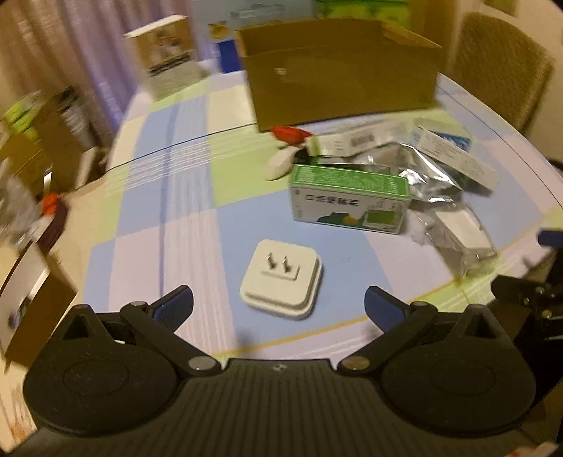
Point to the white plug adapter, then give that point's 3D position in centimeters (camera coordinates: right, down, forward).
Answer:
(282,277), at (0.2, 4.4, 21.6)

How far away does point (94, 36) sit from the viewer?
91.6 centimetres

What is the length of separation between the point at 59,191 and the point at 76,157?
0.887 ft

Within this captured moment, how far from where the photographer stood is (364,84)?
353mm

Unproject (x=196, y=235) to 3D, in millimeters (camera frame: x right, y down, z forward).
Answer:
(-96, 12, 291)

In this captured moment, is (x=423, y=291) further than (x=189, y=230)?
No

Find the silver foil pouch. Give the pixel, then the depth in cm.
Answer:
[418,172], 26.6 cm

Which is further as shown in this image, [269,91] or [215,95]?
[215,95]

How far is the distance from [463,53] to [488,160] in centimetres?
80.3

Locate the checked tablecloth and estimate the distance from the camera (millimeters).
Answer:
[183,218], 309 millimeters

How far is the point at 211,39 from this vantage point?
19.37 inches

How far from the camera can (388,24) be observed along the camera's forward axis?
41.2cm

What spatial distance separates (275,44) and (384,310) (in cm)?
54.3

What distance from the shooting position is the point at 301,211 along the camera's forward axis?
0.27 m

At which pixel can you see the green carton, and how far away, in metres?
[348,199], 0.240 metres

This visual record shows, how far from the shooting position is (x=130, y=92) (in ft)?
4.27

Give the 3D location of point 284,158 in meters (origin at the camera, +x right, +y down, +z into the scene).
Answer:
(0.005, -0.085, 0.328)

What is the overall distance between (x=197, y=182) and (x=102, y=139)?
1583mm

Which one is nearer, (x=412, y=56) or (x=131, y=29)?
(x=412, y=56)

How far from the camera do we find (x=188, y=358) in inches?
2.44

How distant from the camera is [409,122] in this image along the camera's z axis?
38.8 centimetres

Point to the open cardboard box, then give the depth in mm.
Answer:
[337, 81], 345 mm
